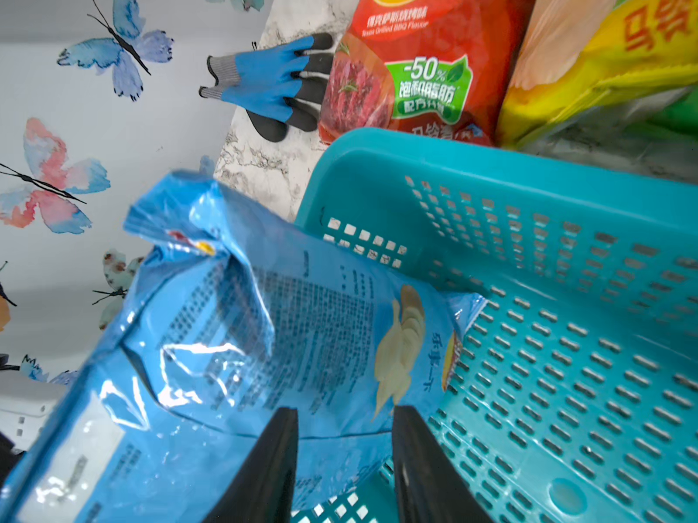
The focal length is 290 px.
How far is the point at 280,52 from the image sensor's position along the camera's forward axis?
354 millimetres

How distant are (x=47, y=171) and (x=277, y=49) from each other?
1.164 ft

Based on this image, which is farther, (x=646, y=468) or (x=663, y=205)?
(x=646, y=468)

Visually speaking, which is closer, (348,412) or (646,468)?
(348,412)

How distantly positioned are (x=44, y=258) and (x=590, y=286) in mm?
641

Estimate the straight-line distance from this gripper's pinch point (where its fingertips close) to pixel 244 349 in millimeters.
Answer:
39

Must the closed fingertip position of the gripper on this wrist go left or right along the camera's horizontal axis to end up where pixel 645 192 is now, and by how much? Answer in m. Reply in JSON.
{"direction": "right", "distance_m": 0.090}

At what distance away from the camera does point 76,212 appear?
1.396ft

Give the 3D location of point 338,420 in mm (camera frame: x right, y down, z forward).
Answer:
(-5, 62, 122)

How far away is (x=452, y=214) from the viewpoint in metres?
0.16

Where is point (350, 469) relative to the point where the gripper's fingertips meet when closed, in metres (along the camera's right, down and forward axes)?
(0.004, 0.047, 0.052)

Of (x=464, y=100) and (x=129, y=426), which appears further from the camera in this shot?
(x=464, y=100)

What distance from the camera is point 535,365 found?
0.18 metres

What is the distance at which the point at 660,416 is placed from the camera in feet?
0.50

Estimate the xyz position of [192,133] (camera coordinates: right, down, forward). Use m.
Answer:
(-0.266, -0.203, 0.485)

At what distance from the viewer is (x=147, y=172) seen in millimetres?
466

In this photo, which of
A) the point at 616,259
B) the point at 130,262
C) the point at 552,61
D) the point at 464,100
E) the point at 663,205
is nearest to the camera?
the point at 663,205

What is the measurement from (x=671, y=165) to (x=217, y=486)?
0.848 feet

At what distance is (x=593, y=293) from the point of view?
0.16 m

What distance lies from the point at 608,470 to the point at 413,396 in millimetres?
108

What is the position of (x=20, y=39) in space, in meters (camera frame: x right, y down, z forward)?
(-0.388, -0.244, 0.327)

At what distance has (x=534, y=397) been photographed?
0.605ft

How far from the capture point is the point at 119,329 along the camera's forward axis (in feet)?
0.34

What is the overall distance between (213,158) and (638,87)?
55.6cm

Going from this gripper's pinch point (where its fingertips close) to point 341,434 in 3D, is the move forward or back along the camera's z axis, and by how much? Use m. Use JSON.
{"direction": "forward", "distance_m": 0.031}

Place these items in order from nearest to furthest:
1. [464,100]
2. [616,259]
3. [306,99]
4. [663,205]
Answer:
[663,205]
[616,259]
[464,100]
[306,99]
